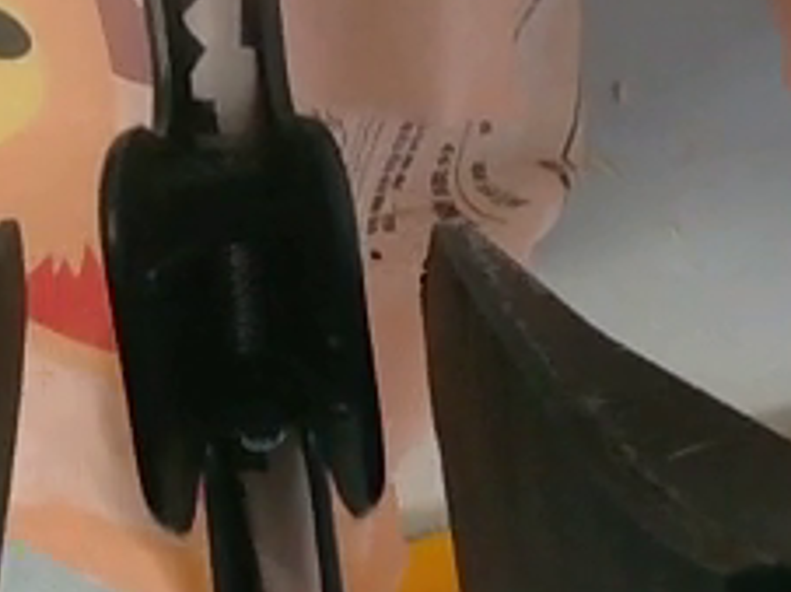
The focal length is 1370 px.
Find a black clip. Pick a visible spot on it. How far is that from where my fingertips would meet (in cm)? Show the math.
Where the fingertips would meet: pixel (225, 256), depth ≈ 14.9 cm
Black clip: pixel (232, 232), depth ≈ 13.4 cm
Ahead = object depth - fingertip depth = 13.4 - 14.9 = -1.5 cm
Right of the fingertips ≈ 0.1 cm
Down from the fingertips ≈ -0.4 cm
Total distance = √(ahead² + right² + down²) = √((-1.5)² + 0.1² + (-0.4)²) = 1.6 cm
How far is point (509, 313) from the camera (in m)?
0.12
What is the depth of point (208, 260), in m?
0.13
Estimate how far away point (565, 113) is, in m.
0.23
